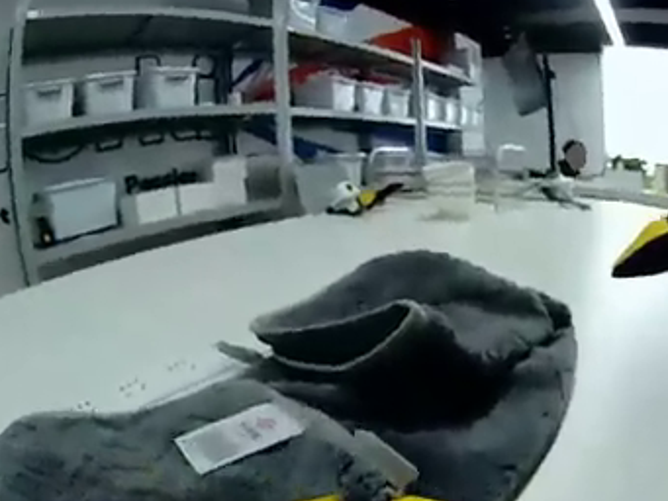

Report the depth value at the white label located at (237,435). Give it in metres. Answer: 0.17 m or so.
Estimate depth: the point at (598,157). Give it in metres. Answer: 4.65 m or so.
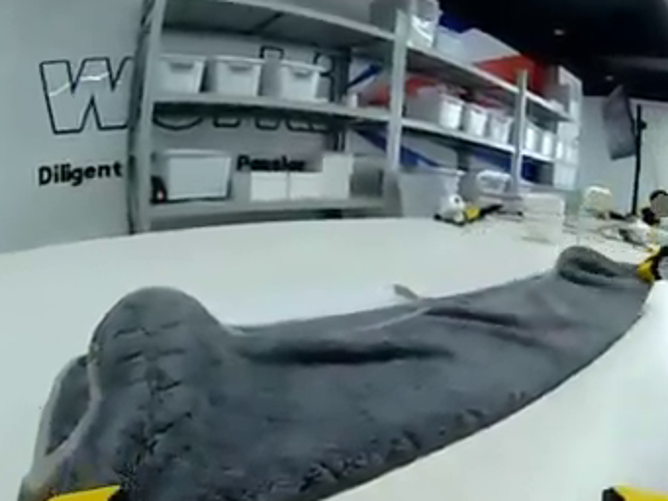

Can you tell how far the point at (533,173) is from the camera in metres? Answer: 4.40 m, roughly.
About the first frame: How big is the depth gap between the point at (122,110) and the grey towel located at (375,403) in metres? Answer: My estimate is 1.64 m.
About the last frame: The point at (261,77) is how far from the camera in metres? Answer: Roughly 2.26 m from the viewpoint.
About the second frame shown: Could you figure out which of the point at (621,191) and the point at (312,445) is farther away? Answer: I think the point at (621,191).
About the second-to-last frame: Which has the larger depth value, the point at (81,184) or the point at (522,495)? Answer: The point at (81,184) is the more distant one.
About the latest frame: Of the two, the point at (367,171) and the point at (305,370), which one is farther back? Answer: It's the point at (367,171).
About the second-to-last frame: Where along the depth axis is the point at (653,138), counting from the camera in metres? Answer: That's 4.07 m.
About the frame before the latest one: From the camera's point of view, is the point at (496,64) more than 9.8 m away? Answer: No.
